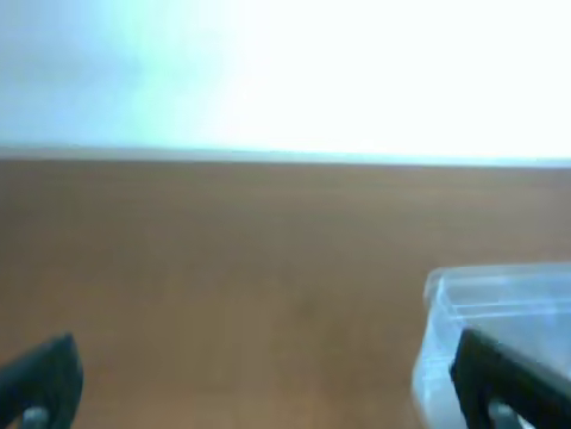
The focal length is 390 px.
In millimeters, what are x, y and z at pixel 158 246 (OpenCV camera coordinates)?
(-140, 35, 420)

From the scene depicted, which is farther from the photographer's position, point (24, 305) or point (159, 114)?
point (159, 114)

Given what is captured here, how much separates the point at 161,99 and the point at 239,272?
338 mm

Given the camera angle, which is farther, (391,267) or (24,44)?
(24,44)

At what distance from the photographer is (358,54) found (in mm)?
579

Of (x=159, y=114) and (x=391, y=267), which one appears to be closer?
(x=391, y=267)

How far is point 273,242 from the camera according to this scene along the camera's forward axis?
17.26 inches

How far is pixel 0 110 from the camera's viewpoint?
0.57 metres

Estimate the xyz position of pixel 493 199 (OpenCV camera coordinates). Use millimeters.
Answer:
(294, -21, 556)

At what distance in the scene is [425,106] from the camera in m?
0.63

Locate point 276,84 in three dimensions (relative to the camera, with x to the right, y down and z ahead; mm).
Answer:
(-14, -199, 592)

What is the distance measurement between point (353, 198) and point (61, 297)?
367 millimetres

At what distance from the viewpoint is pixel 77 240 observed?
41.8cm

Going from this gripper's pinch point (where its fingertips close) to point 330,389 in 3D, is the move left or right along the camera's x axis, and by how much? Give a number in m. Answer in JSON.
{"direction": "right", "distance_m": 0.038}

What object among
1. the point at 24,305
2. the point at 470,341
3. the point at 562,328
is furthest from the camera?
the point at 24,305

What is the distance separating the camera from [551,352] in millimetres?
332

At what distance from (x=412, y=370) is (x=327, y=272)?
127mm

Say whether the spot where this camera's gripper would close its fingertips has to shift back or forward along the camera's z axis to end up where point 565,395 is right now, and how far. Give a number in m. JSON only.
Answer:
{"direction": "back", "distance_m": 0.031}

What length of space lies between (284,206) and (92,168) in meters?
0.29

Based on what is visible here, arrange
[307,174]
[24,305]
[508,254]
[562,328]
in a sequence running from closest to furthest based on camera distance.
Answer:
[562,328], [24,305], [508,254], [307,174]

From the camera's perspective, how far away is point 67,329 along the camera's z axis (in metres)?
0.32

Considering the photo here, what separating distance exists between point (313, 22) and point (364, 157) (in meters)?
0.22

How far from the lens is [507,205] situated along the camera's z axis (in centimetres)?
54.6

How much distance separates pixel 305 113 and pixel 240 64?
125mm

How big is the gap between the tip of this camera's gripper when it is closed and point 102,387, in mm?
244

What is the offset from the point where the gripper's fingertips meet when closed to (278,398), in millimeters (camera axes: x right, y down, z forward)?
(-1, 101, 188)

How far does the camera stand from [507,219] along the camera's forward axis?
0.52 metres
